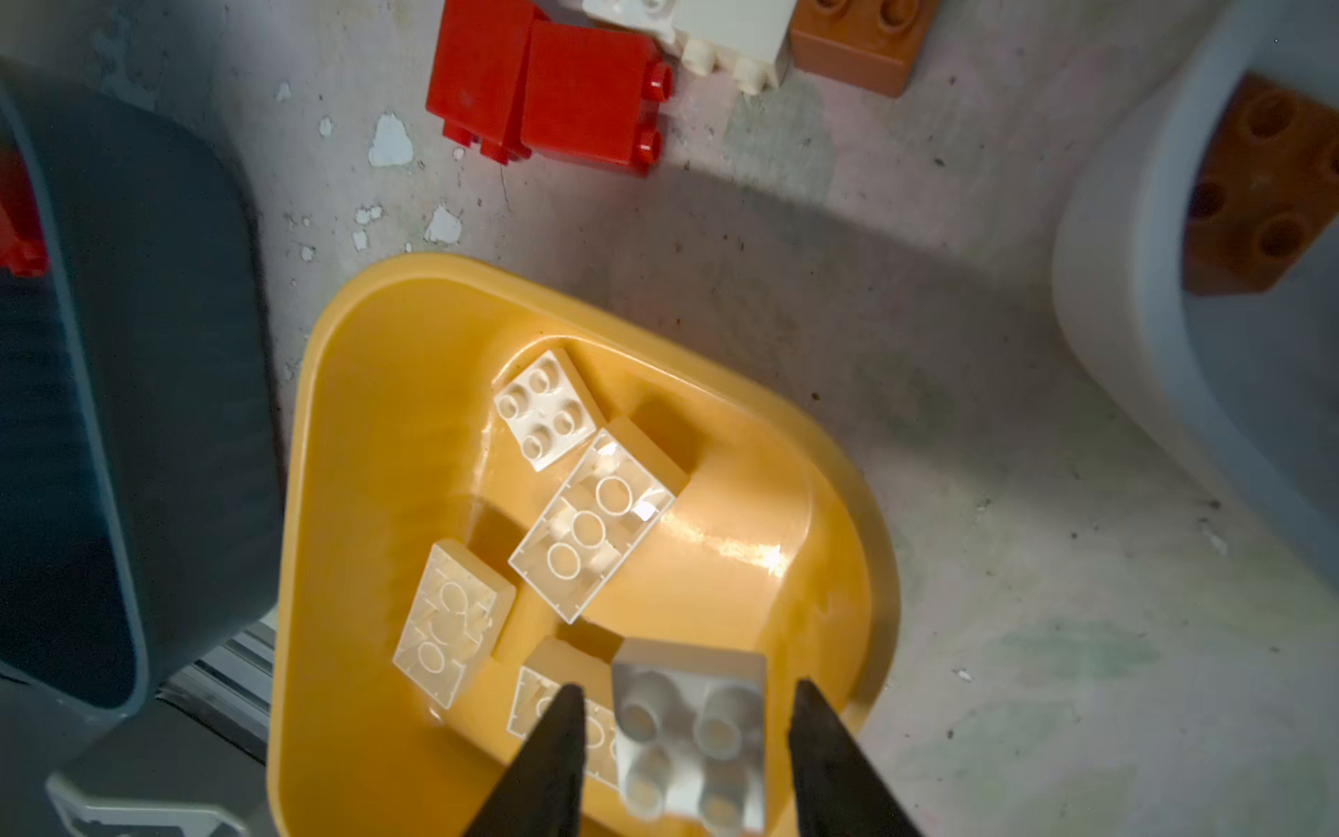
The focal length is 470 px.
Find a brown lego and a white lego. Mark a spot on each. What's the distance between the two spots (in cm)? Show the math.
Brown lego: pixel (858, 42), depth ≈ 11.6 cm
White lego: pixel (462, 600), depth ≈ 18.9 cm
Offset in the image plane ≈ 20.1 cm
Depth offset = 18.9 - 11.6 = 7.3 cm
Distance = √(offset in the image plane² + depth offset²) = √(20.1² + 7.3²) = 21.4 cm
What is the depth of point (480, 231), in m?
0.177
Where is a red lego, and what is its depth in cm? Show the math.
Pixel: (602, 79)
Edges: (527, 84), (657, 107)
Apparent span = √((657 - 527)² + (107 - 84)²) = 132 px
Physical span ≈ 4.1 cm
Depth = focal length × physical span / apparent span = 470 × 4.1 / 132 = 14.6 cm
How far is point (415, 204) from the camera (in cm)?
18.1
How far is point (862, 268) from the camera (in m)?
0.144
